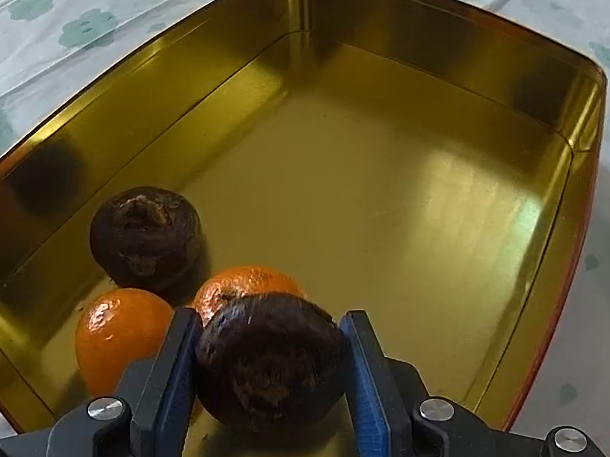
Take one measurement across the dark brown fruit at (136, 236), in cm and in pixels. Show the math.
True size ~ 4.0 cm
Opposite edges: (90, 229), (201, 246)
Size in pixels = sqrt((201 - 90)**2 + (246 - 229)**2) = 112 px
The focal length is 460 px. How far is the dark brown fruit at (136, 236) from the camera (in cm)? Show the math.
Distance = focal length * true size / size in pixels = 460 * 4.0 / 112 = 16.4 cm
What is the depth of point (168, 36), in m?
0.19
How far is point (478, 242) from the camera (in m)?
0.17
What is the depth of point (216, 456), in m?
0.13
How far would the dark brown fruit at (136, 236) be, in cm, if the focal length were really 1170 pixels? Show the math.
Distance = focal length * true size / size in pixels = 1170 * 4.0 / 112 = 41.8 cm
